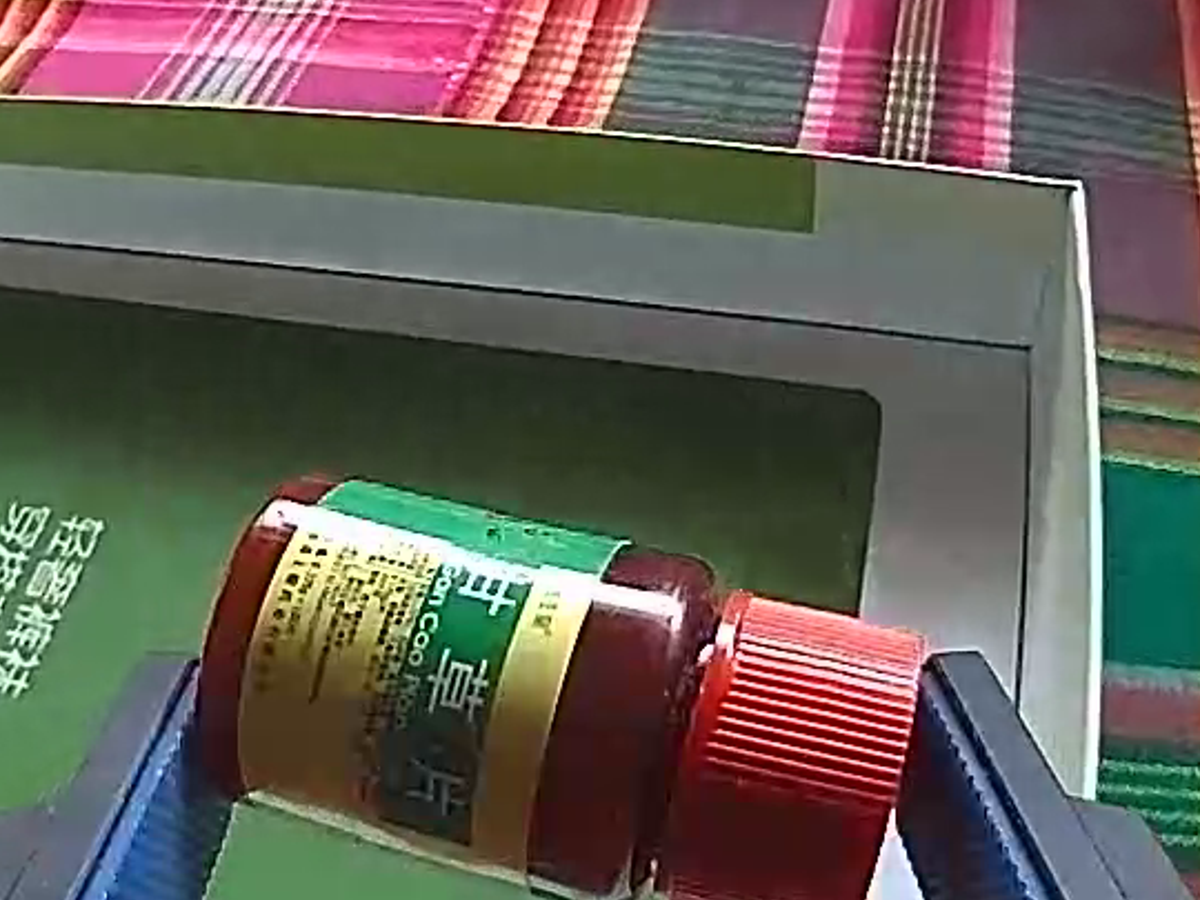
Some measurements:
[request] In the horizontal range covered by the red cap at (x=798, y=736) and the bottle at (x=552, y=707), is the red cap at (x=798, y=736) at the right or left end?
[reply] right
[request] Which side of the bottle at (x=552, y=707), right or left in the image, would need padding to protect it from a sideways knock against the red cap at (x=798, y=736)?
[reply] right
